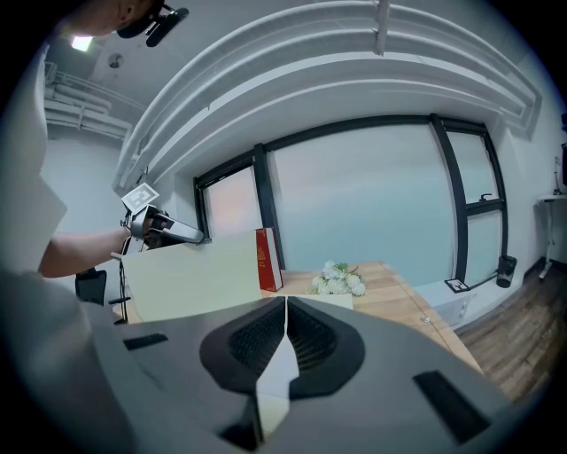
> Please report the distance between the lens and point [260, 114]. Reply in plain English.
Roughly 0.814 m.
> How far off is point [201, 187] from point [258, 227]? Reply in plain English.
0.904 m or so.
> Checking: how far is point [365, 129] from my camera right now? Reply in plain English.
Somewhere near 0.870 m.
> What's the depth of point [353, 206] in this frame? Reply in plain English.
Close to 0.958 m.
> Pick the farther one: point [320, 279] or point [201, 187]. Reply in plain English.
Point [201, 187].
> Checking: how far is point [289, 238] from my camera right now? Reply in plain English.
Maybe 1.157 m.
> Camera-to-point [258, 227] range? Reply in plain English.
Point [258, 227] sits about 1.241 m away.
